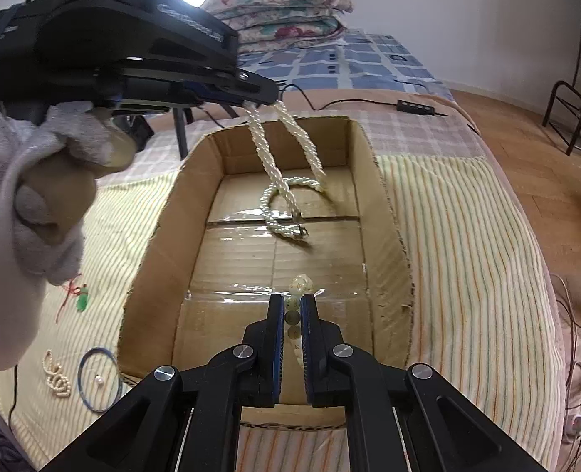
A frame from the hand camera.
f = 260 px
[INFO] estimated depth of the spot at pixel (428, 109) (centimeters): 35
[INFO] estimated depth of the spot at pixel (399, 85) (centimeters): 48
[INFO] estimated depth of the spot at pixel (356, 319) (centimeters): 18
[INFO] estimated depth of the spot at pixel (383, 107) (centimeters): 38
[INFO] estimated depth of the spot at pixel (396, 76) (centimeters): 53
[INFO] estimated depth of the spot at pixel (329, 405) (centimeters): 7
